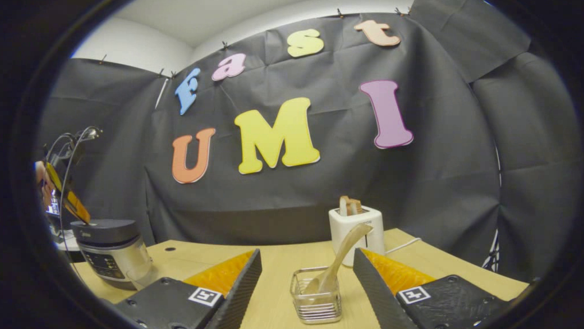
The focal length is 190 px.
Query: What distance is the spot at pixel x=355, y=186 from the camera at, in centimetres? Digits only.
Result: 67.4
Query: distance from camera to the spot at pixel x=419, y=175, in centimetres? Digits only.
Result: 60.9
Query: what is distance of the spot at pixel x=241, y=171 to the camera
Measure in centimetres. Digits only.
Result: 81.4
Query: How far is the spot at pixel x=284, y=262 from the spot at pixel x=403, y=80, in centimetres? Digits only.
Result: 94.5
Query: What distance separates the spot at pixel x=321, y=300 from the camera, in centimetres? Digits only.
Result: 22.6
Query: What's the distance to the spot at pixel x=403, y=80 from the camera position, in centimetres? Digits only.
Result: 65.5
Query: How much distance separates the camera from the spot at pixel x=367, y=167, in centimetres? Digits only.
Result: 66.7
